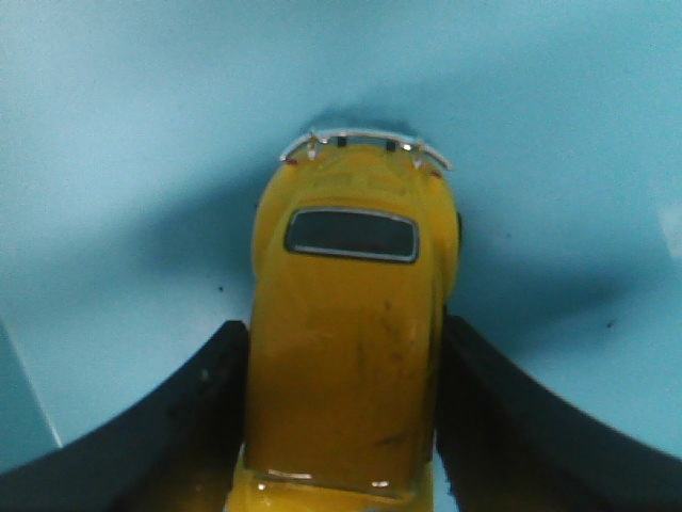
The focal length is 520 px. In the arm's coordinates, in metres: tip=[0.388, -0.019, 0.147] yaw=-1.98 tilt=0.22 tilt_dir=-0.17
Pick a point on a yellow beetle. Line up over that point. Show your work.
Yellow beetle: at (356, 232)
Spot straight below the gripper: (339, 384)
Gap right in the picture ≈ 0.002 m
Gap up in the picture ≈ 0.035 m
Picture right, in the arm's axes = (cos(yaw), sin(yaw)) = (cos(-1.98), sin(-1.98)) = (-0.398, -0.917)
Picture up, in the arm's axes = (-sin(yaw), cos(yaw)) = (0.917, -0.398)
Move = gap right × picture right + gap up × picture up = 0.002 × (-0.398, -0.917) + 0.035 × (0.917, -0.398) = (0.031, -0.016) m
Goal = tip + move = (0.388, -0.019) + (0.031, -0.016) = (0.419, -0.035) m
Length of the move = √(0.031² + (-0.016)²) = 0.035 m
Lined up before moving (within 0.02 m)? 0.035 ≥ 0.02, so no
